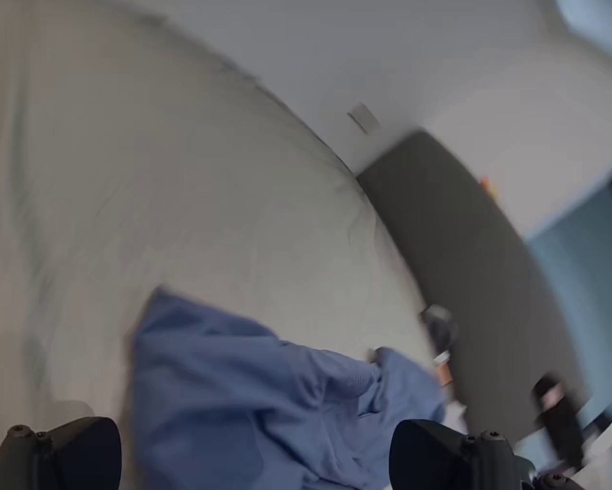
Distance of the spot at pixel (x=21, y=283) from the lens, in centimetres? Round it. 8 cm
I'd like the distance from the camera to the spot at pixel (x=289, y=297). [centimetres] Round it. 29 cm
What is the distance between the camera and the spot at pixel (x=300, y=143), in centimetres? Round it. 83 cm
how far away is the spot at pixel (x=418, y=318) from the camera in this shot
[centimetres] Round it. 90 cm
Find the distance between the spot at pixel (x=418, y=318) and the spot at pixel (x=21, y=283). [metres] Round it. 1.00 m
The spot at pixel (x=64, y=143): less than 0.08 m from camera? No
